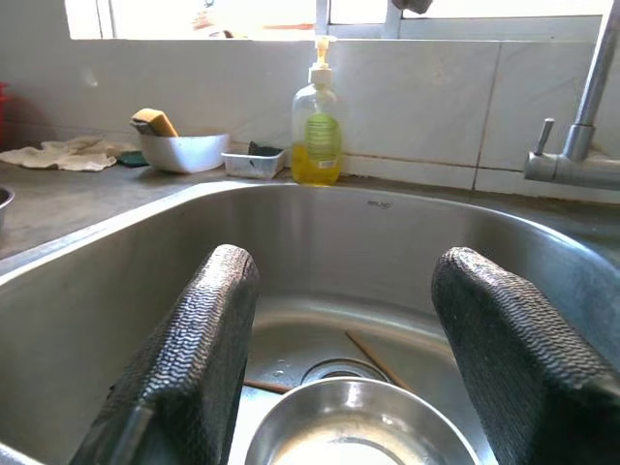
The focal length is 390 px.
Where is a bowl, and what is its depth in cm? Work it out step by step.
Position in the image: (358, 421)
Edges: (263, 420), (449, 420)
Apparent size = 449 - 263 = 186 px
Actual size: about 15.0 cm
Depth = focal length * actual size / apparent size = 390 * 15.0 / 186 = 31.5 cm
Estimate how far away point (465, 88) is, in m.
0.505
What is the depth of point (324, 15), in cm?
61.1
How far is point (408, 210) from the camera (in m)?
0.515
